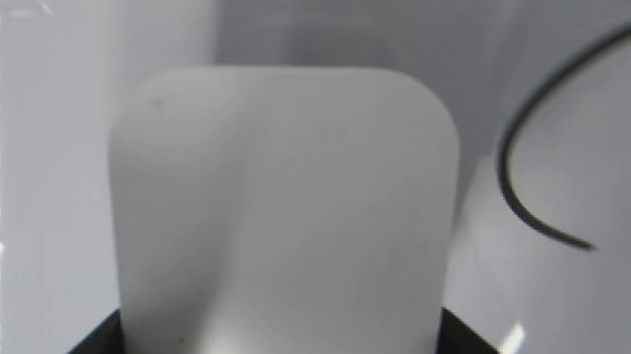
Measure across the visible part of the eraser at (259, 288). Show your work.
True size ≈ 6.0 cm
Edge pixels: (119, 288), (442, 288)
Size in the image = 442 - 119 = 323 px
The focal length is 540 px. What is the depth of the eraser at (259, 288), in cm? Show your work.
Distance from the camera = focal length · true size / size in the image = 540 · 6.0 / 323 = 10.0 cm
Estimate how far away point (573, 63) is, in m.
0.15
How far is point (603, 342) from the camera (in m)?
0.18
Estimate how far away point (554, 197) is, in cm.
16.3
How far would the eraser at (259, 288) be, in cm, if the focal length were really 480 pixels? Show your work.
Distance from the camera = focal length · true size / size in the image = 480 · 6.0 / 323 = 8.9 cm
